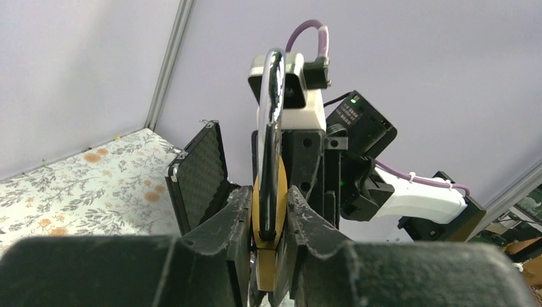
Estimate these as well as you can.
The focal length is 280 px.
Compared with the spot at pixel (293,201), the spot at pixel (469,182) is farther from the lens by 63.0 cm.
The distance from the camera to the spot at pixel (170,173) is 55.1 cm.
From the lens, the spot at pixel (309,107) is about 22.4 cm away.
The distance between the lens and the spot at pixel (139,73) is 81.3 cm.
